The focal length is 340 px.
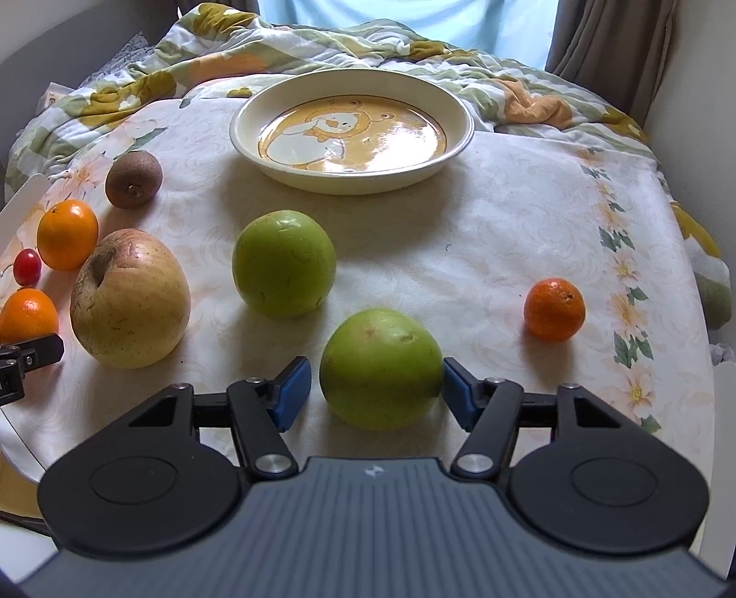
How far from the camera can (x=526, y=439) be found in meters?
0.13

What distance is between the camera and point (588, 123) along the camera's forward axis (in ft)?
2.28

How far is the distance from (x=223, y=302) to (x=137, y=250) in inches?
2.48

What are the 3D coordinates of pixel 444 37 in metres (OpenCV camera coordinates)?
(0.302, -1.027, 1.146)

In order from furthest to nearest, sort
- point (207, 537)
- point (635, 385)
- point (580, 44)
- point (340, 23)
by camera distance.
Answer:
point (340, 23), point (580, 44), point (635, 385), point (207, 537)

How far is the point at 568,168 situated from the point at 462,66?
765 millimetres

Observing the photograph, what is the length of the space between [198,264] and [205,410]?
141 millimetres

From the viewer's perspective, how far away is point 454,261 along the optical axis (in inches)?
8.05

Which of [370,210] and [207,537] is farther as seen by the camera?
[370,210]

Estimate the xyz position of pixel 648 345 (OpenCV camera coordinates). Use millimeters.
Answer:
(182, 41, 169)

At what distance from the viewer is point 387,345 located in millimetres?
125

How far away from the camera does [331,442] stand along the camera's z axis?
0.469ft

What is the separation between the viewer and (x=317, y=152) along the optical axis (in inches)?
10.12

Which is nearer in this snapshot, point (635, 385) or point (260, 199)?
point (635, 385)

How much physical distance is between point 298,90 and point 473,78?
66.8 centimetres

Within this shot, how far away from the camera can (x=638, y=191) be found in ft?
0.85

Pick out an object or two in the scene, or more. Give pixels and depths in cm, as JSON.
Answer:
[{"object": "table", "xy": [529, 221], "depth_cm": 22.8}, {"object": "cream bear plate", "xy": [352, 138], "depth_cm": 27.0}, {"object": "small mandarin", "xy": [554, 309], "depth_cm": 15.9}]

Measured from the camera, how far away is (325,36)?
0.78 metres
